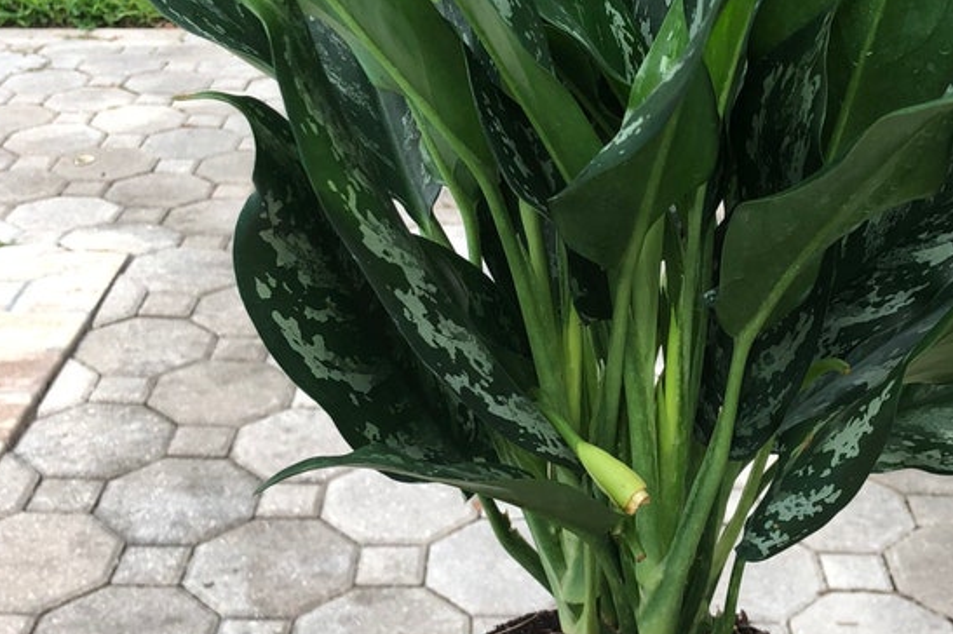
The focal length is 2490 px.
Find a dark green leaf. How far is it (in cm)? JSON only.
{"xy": [328, 312], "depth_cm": 96.1}
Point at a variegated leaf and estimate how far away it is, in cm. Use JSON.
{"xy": [387, 248], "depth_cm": 90.8}
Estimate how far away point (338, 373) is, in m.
0.965
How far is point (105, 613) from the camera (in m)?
1.752
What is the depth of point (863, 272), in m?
1.005
